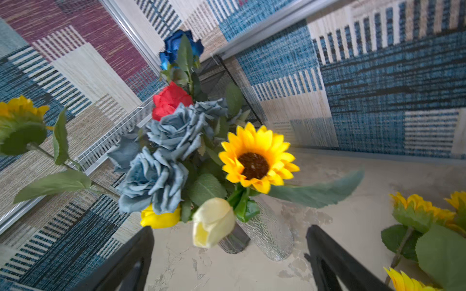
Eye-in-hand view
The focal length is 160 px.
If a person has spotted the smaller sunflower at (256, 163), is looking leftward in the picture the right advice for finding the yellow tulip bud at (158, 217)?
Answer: Yes.
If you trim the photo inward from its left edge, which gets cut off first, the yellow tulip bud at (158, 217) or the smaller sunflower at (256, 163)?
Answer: The yellow tulip bud.
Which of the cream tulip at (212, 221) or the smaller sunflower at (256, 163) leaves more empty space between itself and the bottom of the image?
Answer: The smaller sunflower.
